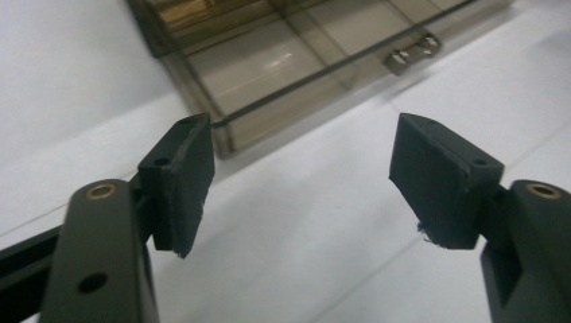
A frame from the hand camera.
> Does pixel (x=338, y=172) or pixel (x=321, y=271) sit farther from the camera?
(A) pixel (x=321, y=271)
(B) pixel (x=338, y=172)
(B) pixel (x=338, y=172)
> Estimate depth: pixel (x=290, y=137).
(A) 14.6 cm
(B) 46.4 cm
(C) 26.0 cm
(A) 14.6 cm
> In this photo, does pixel (x=162, y=101) lie less than 40 cm from the point the shot was taken from?
(A) No
(B) Yes
(B) Yes
> Find the depth of pixel (x=230, y=181).
(A) 7.0 cm
(B) 13.3 cm
(B) 13.3 cm
